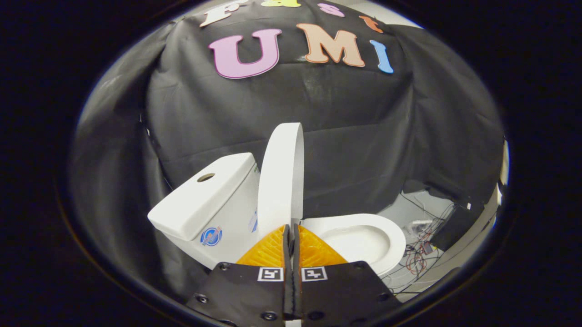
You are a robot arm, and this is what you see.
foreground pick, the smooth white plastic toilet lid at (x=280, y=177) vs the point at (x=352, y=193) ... the smooth white plastic toilet lid at (x=280, y=177)
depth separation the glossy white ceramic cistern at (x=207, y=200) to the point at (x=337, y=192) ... 0.601 m
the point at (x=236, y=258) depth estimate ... 0.252 m
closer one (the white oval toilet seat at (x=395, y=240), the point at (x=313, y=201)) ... the white oval toilet seat at (x=395, y=240)
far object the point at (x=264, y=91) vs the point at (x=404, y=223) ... the point at (x=404, y=223)
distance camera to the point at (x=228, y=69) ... 0.412 m
